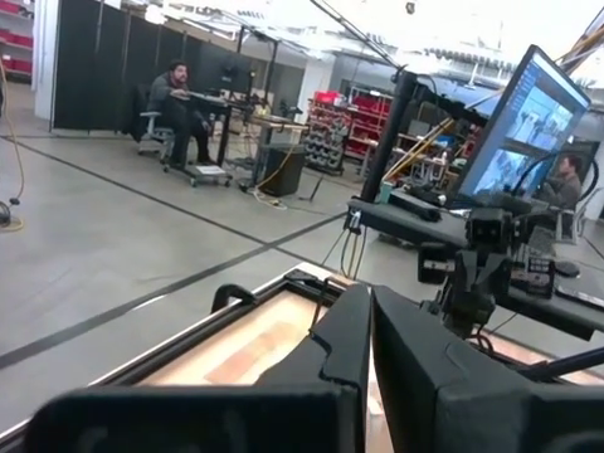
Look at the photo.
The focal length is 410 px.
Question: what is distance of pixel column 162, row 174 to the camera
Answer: around 459.7 cm

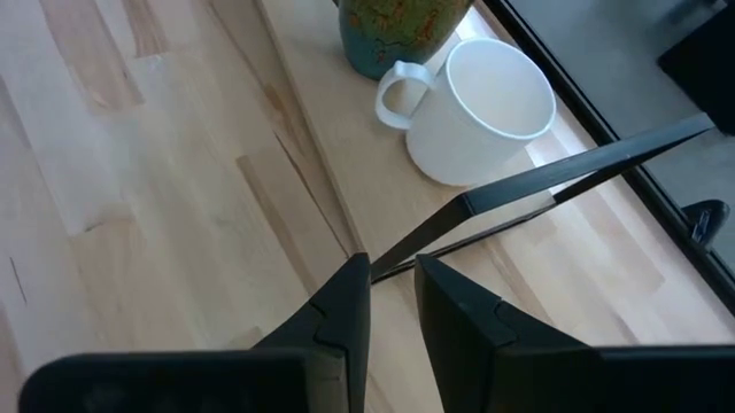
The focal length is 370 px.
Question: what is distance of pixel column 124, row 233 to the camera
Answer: around 28.0 cm

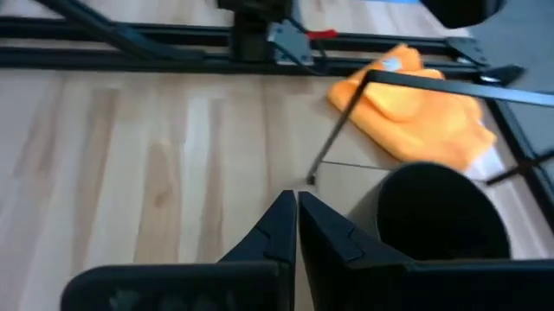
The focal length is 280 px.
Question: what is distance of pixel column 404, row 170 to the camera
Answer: around 16.9 cm

